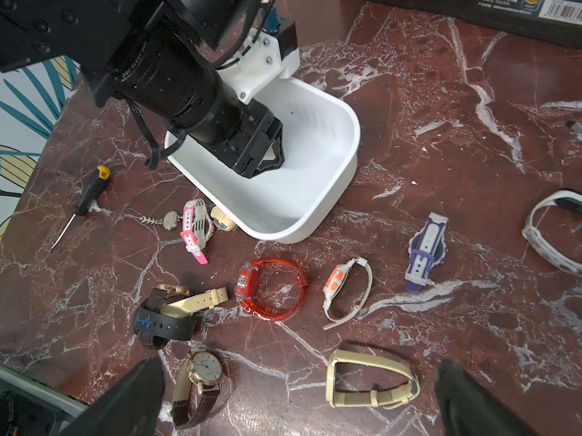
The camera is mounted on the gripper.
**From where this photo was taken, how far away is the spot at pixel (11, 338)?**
18 inches

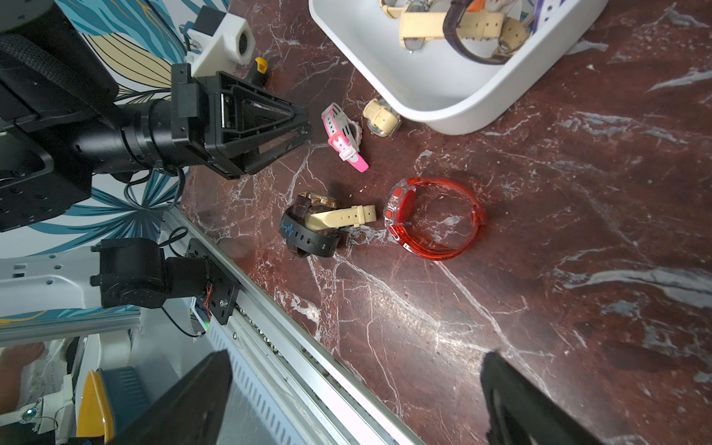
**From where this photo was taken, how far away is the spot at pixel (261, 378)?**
14 inches

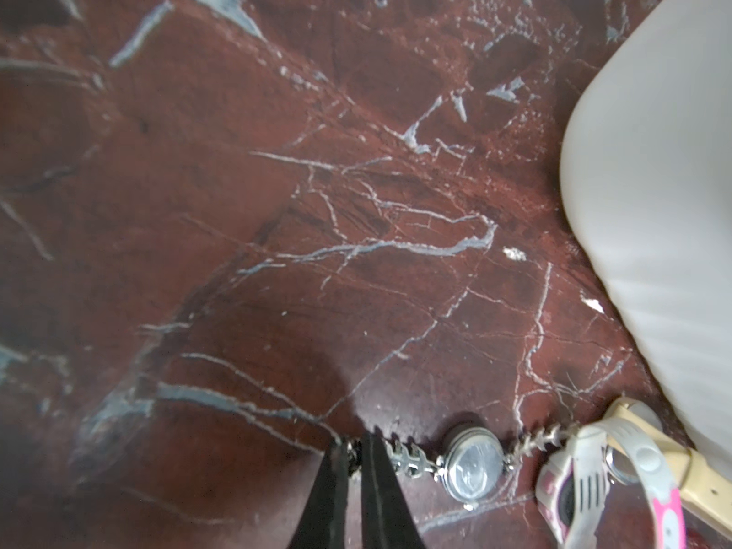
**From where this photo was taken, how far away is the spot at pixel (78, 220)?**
3 inches

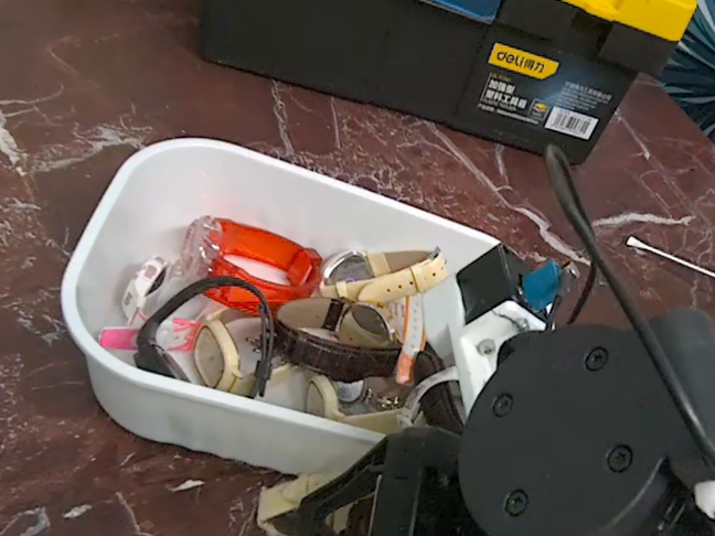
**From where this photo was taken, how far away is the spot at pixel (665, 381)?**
6 inches

